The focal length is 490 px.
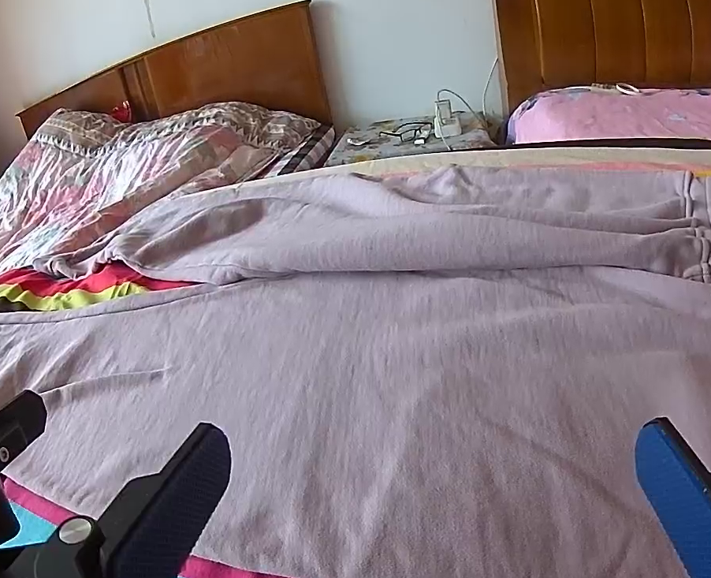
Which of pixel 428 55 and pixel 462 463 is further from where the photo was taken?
pixel 428 55

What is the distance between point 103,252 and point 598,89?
132.2 centimetres

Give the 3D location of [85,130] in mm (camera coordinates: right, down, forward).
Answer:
(-1060, -594, 1597)

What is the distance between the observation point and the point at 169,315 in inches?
16.38

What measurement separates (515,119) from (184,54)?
1209 mm

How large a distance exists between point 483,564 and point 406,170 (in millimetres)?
477

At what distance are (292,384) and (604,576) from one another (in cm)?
21.5

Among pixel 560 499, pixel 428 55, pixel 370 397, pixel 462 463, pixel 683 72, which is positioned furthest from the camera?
pixel 428 55

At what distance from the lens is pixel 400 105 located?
162.1 centimetres

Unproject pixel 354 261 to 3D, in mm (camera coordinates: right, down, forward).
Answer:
(-1, -22, 389)

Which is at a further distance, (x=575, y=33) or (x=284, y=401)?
(x=575, y=33)

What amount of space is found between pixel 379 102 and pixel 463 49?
0.348 metres

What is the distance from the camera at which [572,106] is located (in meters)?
1.096

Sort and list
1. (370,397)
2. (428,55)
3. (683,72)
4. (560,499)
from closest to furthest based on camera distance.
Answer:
(560,499), (370,397), (683,72), (428,55)

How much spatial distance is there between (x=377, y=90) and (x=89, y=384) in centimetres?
149.8

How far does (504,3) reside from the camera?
1263mm

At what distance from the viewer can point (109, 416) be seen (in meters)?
0.324

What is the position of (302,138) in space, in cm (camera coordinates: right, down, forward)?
(-18.1, -48.1, 151.5)

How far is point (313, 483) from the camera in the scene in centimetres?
24.1

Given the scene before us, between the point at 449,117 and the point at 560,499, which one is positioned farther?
the point at 449,117

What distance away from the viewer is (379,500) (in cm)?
22.2

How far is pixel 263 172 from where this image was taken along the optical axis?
1349mm

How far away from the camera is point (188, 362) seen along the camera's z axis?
0.354 meters
